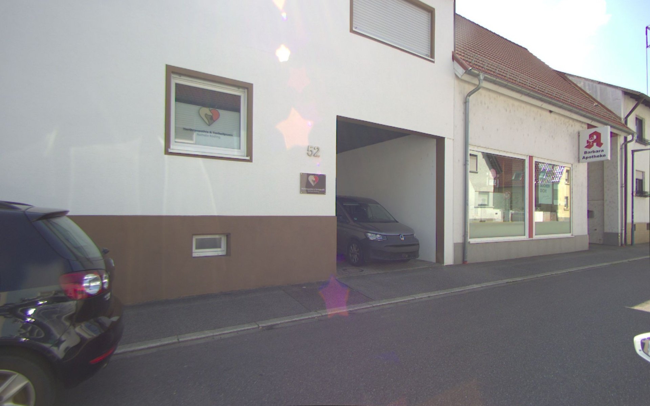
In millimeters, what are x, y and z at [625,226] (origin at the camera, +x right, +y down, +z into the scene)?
(14762, 1006, 16521)

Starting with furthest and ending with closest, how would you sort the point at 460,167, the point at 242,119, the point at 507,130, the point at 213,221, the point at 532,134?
the point at 532,134 → the point at 507,130 → the point at 460,167 → the point at 242,119 → the point at 213,221

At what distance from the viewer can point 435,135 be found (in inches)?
365

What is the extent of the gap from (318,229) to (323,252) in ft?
1.61

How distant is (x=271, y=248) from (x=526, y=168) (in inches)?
380

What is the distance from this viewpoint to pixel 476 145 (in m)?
10.0

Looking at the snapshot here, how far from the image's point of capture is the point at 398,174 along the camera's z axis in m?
10.5

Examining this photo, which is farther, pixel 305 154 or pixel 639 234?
pixel 639 234

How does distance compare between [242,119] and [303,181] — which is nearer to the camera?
[242,119]

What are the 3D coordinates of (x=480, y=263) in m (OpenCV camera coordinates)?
(4.16, 1.52, 9.07)

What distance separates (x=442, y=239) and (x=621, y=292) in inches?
149

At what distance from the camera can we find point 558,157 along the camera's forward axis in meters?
12.7

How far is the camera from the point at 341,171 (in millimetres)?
13282

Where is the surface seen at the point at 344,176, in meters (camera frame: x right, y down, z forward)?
(0.68, -1.08, 13.10)

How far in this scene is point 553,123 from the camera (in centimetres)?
1256

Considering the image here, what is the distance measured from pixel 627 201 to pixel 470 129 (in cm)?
1234

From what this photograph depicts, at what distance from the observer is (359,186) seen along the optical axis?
12280 mm

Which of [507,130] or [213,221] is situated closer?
[213,221]

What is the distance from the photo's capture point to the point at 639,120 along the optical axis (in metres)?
17.9

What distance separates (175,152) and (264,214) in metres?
1.82

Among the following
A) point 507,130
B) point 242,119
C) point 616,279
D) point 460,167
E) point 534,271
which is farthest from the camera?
point 507,130

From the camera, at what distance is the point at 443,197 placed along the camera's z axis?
915cm

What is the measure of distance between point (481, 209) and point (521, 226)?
192cm
